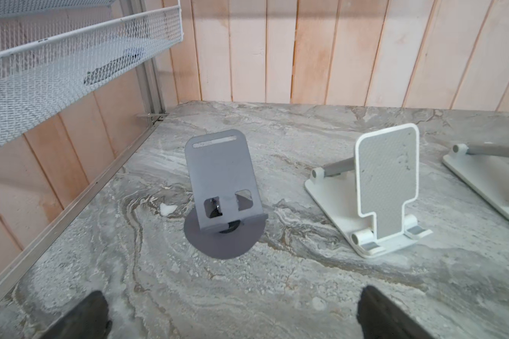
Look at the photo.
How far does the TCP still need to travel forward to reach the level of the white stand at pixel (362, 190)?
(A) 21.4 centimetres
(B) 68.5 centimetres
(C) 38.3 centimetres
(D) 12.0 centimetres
D
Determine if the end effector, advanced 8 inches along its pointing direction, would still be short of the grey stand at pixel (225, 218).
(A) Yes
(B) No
B
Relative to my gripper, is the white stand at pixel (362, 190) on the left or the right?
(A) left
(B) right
B
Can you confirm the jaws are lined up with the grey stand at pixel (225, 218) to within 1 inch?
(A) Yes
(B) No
B
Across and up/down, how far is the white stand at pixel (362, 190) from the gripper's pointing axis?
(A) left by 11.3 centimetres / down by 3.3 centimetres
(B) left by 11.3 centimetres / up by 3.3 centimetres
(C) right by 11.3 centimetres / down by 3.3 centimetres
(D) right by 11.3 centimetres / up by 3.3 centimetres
C
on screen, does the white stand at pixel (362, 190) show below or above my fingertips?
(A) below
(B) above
B
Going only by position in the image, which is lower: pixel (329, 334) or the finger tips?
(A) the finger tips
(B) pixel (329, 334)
B
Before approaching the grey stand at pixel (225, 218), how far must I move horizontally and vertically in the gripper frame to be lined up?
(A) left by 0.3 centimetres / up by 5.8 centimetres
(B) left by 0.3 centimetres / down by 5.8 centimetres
B
